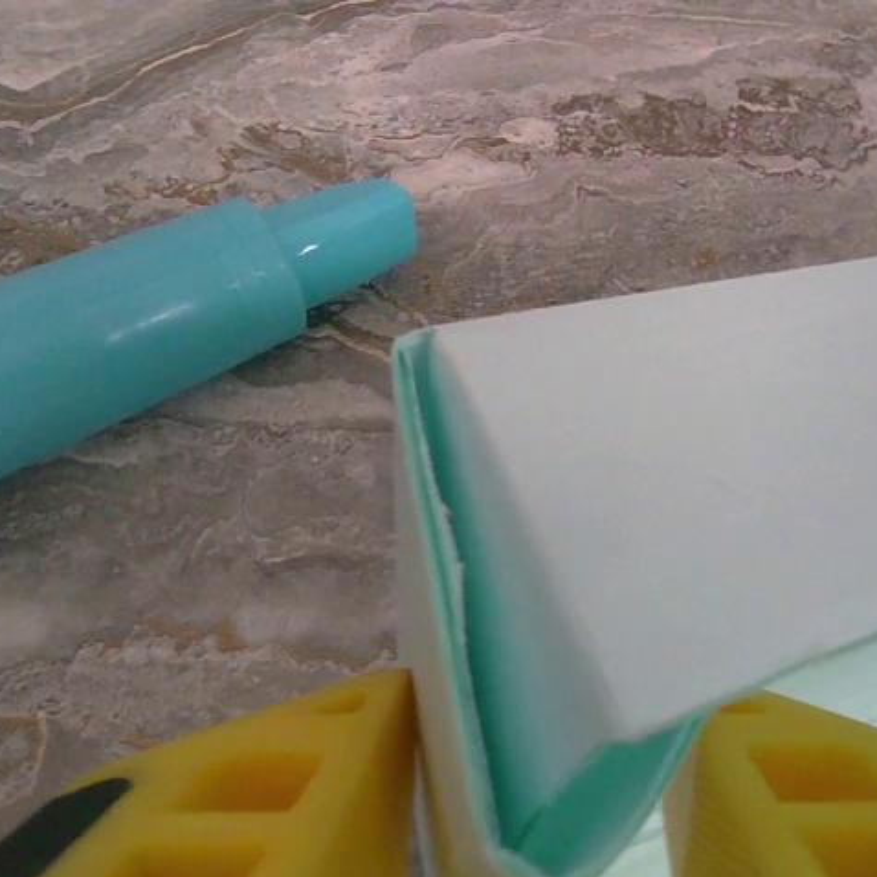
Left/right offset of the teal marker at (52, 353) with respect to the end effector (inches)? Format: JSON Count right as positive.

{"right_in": -3.4}

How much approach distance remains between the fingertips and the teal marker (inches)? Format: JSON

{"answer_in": 2.1}

